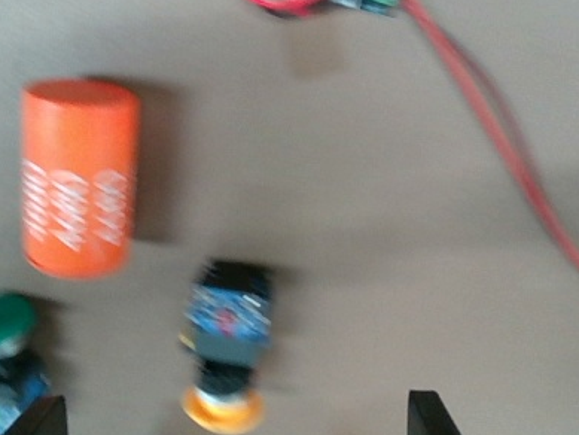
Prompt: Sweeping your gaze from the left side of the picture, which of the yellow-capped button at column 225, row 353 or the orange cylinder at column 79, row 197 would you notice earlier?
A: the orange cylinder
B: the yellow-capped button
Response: A

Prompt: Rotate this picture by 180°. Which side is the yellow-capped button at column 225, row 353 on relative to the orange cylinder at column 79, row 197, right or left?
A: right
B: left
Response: B

